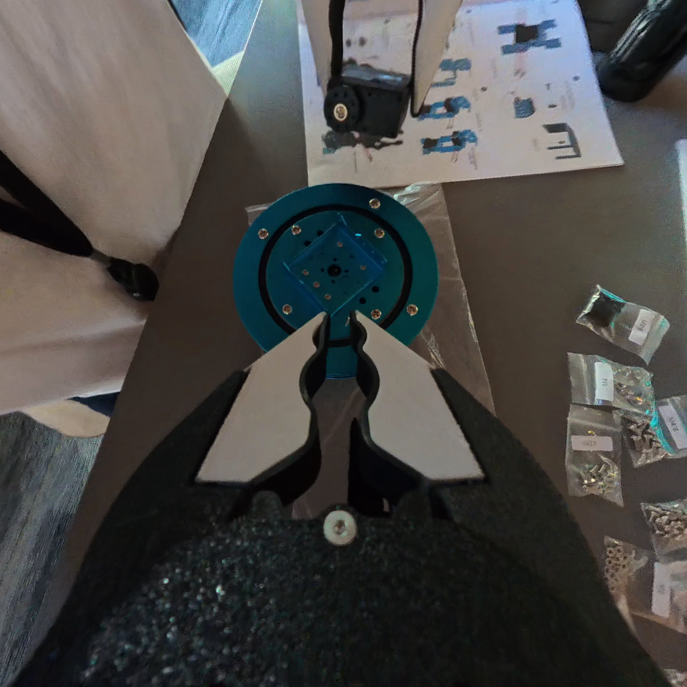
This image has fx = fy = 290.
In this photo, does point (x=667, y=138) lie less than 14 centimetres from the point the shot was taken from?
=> No
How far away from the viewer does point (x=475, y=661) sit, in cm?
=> 3.8 centimetres
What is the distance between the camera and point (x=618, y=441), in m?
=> 0.211 metres
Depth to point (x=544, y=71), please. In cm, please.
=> 28.4 centimetres
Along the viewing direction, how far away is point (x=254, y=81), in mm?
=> 298 millimetres
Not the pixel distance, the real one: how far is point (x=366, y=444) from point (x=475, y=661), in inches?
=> 1.5 inches
